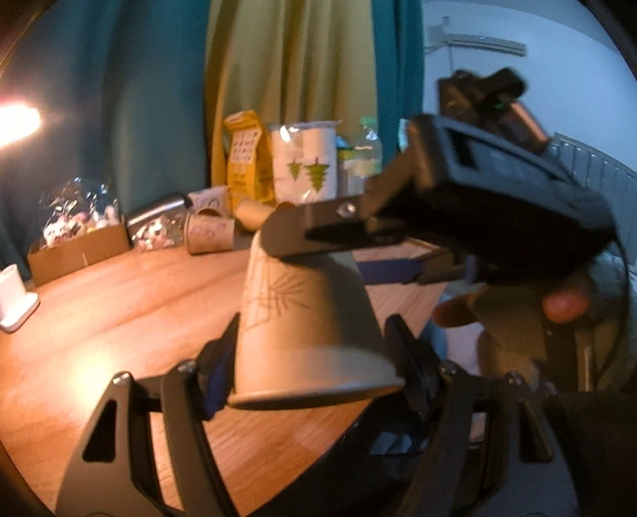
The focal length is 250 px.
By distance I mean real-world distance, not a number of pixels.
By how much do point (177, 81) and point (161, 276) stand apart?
1.549 feet

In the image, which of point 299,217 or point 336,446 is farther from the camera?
point 336,446

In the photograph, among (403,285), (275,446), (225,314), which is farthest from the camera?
(403,285)

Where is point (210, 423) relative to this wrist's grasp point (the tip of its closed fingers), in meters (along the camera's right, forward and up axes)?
(-0.077, 0.005, -0.085)

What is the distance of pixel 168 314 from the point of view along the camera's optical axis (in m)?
0.245

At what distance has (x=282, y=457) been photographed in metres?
0.119

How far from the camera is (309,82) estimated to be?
0.668 m

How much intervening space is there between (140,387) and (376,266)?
0.166 m

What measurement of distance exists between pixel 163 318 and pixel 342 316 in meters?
0.250

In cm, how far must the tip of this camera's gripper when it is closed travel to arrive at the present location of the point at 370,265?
7.4

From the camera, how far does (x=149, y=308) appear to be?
0.253m

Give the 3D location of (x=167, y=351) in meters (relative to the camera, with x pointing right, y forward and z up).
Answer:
(-0.145, 0.194, -0.090)

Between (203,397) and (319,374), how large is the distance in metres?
0.041

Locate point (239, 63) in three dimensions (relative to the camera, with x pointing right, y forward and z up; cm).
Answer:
(-19.8, 45.3, 50.6)

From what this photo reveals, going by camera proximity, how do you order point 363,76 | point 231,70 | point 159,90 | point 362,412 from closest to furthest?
point 362,412
point 159,90
point 231,70
point 363,76

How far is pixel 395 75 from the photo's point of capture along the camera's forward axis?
928 mm

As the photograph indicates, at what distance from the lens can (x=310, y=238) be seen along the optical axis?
0.085m

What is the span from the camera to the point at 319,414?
0.153 meters

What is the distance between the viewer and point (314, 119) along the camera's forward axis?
740 mm

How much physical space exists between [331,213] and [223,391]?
0.074m

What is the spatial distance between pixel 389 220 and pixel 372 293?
249mm

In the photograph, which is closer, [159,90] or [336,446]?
[336,446]

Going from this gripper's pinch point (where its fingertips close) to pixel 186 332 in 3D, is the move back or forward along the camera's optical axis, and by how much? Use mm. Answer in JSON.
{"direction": "forward", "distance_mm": 92}

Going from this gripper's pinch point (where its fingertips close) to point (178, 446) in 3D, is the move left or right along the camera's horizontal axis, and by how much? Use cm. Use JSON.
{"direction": "left", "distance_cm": 3.5}

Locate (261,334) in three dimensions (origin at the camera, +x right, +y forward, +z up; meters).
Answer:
(-0.018, 0.076, -0.025)

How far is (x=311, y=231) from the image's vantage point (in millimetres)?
81

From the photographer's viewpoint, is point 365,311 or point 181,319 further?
point 181,319
